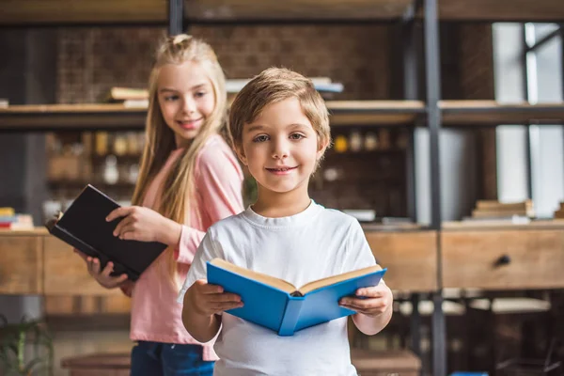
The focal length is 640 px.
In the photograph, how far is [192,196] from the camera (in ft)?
4.69

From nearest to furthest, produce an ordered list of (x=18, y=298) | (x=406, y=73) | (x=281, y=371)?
(x=281, y=371) → (x=406, y=73) → (x=18, y=298)

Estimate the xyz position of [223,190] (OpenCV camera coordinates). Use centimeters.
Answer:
(-13, 1, 138)

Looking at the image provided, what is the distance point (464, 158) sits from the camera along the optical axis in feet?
23.2

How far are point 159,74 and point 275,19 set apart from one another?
1311 millimetres

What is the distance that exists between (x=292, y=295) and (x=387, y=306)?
8.0 inches

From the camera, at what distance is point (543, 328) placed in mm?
3592

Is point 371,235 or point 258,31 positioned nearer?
point 371,235

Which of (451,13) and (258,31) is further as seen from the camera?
(258,31)

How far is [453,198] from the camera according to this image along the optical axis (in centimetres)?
709

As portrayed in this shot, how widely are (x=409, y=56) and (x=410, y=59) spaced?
15 millimetres

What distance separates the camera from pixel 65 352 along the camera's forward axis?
5.38 meters

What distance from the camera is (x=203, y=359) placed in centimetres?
136

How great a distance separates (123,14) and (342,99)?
17.7 ft

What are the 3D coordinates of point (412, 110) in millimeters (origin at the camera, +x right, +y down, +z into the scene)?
(476, -283, 2338)

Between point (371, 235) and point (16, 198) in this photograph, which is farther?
point (16, 198)

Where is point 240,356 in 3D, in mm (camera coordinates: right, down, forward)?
(-66, 266, 1008)

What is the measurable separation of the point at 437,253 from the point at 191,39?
1.22 meters

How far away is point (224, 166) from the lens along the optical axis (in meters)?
1.41

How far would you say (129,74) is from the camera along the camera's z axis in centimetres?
751

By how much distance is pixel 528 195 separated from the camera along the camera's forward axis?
6109 millimetres

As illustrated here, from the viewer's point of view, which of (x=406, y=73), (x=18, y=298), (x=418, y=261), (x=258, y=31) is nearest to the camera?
(x=418, y=261)

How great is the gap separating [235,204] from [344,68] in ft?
21.2
